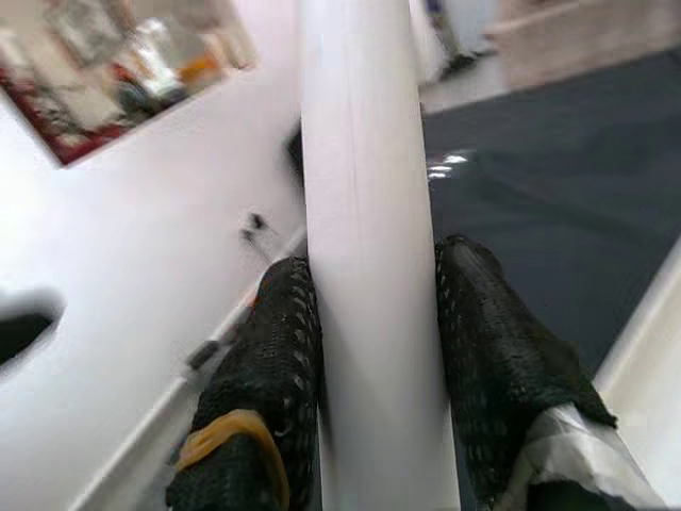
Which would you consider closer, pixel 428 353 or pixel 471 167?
pixel 428 353

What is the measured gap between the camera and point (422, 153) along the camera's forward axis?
9.1cm

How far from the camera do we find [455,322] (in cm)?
7.5

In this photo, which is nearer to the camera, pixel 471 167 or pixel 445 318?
pixel 445 318

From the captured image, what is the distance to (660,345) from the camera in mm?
198

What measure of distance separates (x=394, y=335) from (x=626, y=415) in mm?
161

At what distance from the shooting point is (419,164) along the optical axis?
8.9cm

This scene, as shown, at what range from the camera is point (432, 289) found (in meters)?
0.084

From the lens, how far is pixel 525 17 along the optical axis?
879 mm

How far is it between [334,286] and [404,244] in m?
0.016

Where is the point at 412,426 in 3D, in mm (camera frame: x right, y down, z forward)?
(13, 32, 77)

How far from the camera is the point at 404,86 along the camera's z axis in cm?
8.8

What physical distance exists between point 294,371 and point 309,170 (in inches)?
1.67

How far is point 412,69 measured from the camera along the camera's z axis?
0.091 metres

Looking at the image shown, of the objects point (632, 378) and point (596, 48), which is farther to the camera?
point (596, 48)

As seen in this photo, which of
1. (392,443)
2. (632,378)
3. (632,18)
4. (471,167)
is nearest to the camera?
(392,443)

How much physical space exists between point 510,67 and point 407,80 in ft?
3.206

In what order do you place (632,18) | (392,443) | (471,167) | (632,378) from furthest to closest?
(632,18), (471,167), (632,378), (392,443)

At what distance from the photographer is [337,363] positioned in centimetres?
8.0

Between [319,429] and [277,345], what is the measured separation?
0.030 meters

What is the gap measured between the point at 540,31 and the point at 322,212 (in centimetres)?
98.6

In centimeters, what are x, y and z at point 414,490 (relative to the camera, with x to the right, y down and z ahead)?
(1.3, 4.2, 7.6)

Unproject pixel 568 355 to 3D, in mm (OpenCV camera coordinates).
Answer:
(31, 14, 59)
